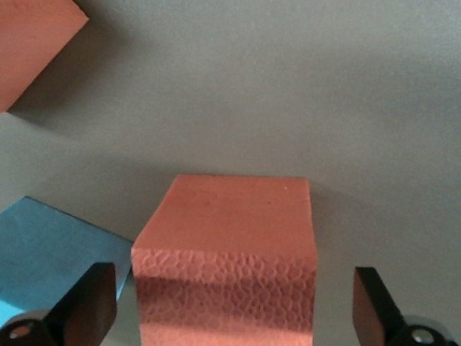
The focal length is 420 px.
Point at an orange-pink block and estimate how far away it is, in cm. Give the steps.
Pixel: (226, 260)
Edge pixels: (135, 279), (314, 279)
Apparent span = 314 − 135 = 179 px
Real span ≈ 5.8 cm
Depth = focal length × real span ÷ apparent span = 420 × 5.8 ÷ 179 = 13.6 cm
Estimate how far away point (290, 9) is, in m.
0.167
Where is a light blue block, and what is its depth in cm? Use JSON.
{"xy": [15, 267], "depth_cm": 16.4}
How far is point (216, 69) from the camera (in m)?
0.177
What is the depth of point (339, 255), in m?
0.197
